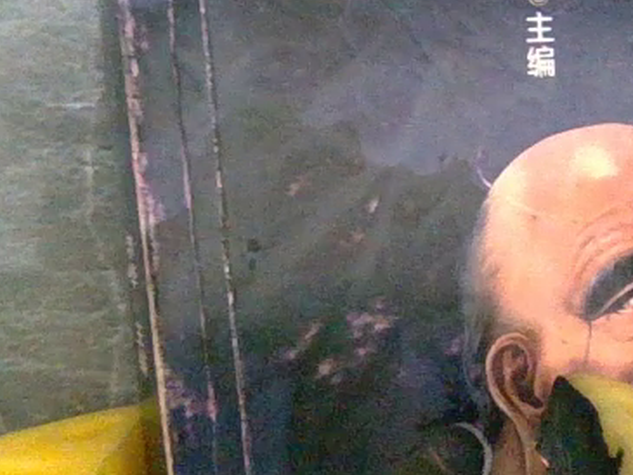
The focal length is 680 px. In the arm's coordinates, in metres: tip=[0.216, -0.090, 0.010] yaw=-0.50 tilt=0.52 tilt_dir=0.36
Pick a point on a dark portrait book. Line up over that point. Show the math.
Dark portrait book: pixel (522, 47)
Where the gripper would land: (374, 413)
Error right in the image ≈ 0.021 m
Error up in the image ≈ 0.050 m
Image right, in the arm's axes = (cos(yaw), sin(yaw)) = (cos(-0.50), sin(-0.50)) = (0.878, -0.479)
Image up, in the arm's axes = (-sin(yaw), cos(yaw)) = (0.479, 0.878)
Move = error right · image right + error up · image up = 0.021 · (0.878, -0.479) + 0.050 · (0.479, 0.878) = (0.042, 0.034) m
Goal = tip + move = (0.216, -0.090) + (0.042, 0.034) = (0.258, -0.056) m
Length of the move = √(0.042² + 0.034²) = 0.054 m
Lined up already (within 0.02 m)? 0.054 ≥ 0.02, so no
